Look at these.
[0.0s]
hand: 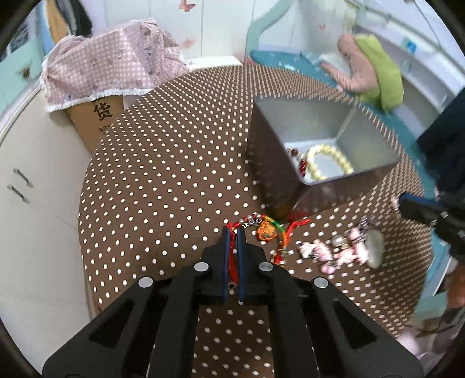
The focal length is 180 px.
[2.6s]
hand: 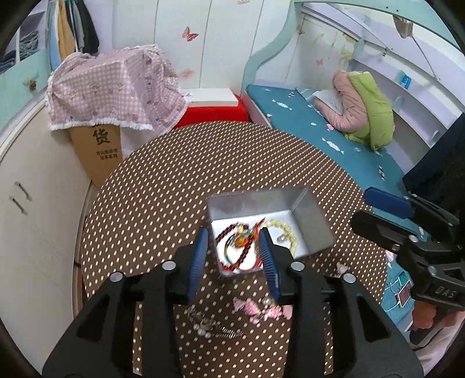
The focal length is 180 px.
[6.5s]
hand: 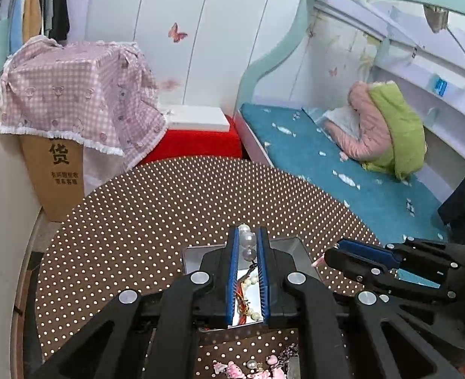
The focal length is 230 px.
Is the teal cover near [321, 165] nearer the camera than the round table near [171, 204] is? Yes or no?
no
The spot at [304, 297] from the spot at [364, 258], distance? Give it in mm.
112 millimetres
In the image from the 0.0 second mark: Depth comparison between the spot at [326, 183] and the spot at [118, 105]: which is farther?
the spot at [118, 105]
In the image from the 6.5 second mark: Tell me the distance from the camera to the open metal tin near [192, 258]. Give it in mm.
243 millimetres
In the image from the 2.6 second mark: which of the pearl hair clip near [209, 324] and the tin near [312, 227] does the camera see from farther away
the tin
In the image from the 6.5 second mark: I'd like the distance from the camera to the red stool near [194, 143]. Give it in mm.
1344 millimetres
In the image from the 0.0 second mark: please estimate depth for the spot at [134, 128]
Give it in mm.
213 millimetres
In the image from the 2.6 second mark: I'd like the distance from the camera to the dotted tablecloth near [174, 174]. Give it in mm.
307 millimetres
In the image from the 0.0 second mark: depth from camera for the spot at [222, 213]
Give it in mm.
158 millimetres
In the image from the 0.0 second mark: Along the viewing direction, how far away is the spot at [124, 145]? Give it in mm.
196 millimetres
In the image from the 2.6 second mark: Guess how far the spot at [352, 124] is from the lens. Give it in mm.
1023 millimetres
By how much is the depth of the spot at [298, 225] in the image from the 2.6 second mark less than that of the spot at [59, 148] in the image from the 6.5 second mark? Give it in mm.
509 millimetres
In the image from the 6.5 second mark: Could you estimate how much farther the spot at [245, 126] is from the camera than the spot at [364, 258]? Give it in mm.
1279 millimetres
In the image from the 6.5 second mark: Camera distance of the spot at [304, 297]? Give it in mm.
68 millimetres
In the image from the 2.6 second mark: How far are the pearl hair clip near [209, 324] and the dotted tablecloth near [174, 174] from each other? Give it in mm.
246 millimetres
